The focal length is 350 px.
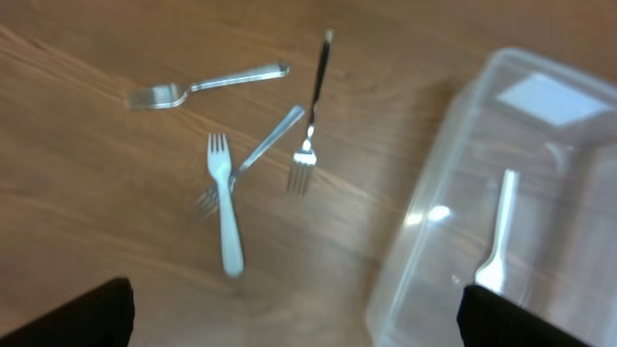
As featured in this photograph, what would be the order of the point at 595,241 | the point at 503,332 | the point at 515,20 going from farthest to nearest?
1. the point at 515,20
2. the point at 595,241
3. the point at 503,332

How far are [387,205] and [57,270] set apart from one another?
0.38m

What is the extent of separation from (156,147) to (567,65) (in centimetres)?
51.5

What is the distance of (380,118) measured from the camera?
1.367ft

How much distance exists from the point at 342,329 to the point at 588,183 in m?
0.34

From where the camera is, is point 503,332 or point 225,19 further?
point 225,19

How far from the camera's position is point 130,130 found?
1.302 feet

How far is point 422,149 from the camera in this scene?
1.359ft

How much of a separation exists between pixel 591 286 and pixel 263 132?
42.0 centimetres

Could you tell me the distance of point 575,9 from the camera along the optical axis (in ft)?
1.48

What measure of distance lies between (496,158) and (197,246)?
0.36 m

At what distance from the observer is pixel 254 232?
1.281ft

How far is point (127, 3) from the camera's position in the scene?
16.41 inches

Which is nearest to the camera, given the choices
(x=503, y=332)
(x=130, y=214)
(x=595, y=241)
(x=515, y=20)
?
(x=503, y=332)

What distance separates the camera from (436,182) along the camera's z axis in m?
0.41

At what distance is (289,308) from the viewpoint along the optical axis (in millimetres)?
382

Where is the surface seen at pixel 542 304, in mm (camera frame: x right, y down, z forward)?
(267, 150, 399)

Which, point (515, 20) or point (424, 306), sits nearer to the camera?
point (424, 306)

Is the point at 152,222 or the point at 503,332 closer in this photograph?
the point at 503,332

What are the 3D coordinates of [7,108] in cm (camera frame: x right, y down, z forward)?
(-35.2, -7.7, 39.1)

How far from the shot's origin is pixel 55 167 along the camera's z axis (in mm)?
386

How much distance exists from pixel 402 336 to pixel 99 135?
0.41 m

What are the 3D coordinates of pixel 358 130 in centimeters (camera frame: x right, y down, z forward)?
(5.9, -5.1, 41.3)
